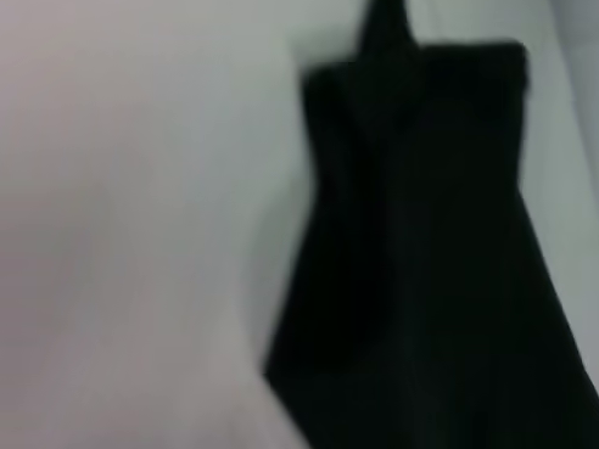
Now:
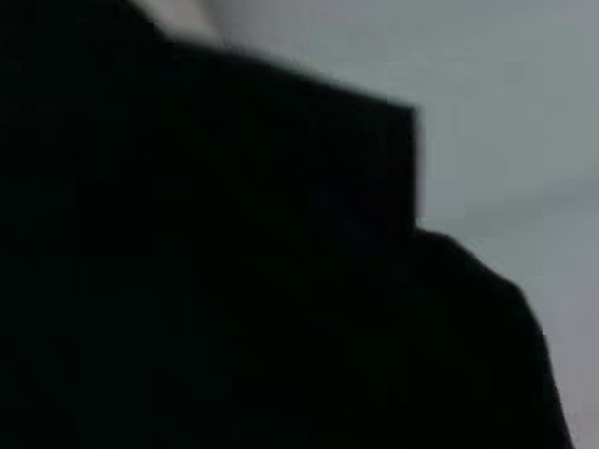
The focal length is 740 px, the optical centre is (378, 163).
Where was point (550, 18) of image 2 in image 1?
out of view
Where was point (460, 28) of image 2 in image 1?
out of view
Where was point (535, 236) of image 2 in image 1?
out of view
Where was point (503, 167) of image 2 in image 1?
out of view
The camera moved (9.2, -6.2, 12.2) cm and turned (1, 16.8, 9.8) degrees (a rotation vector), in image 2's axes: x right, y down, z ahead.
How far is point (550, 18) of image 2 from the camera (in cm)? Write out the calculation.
Same point in image 1: out of view, so can't triangulate
Depth ≈ 99.4 cm
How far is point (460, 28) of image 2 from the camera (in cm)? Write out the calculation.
Same point in image 1: out of view, so can't triangulate
Depth ≈ 99.3 cm
